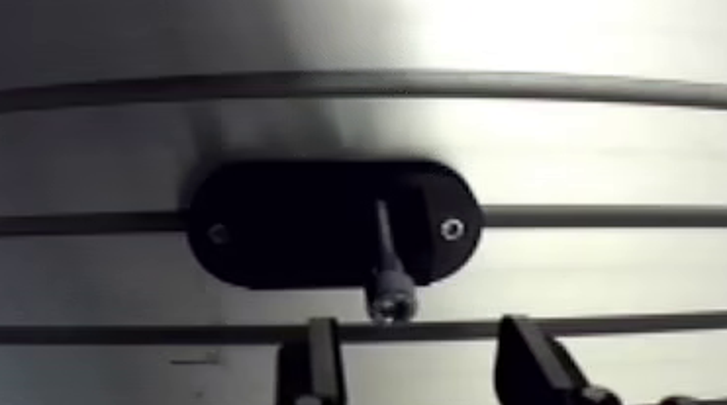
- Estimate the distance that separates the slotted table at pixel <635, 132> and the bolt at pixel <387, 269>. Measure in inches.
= 4.4
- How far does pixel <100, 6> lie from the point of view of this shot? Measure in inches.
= 9.2
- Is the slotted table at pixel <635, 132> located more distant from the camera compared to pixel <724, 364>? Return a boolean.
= False
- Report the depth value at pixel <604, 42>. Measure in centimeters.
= 25.2
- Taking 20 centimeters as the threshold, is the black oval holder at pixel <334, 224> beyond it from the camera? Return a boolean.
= True
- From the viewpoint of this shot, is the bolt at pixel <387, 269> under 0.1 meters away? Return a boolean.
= False
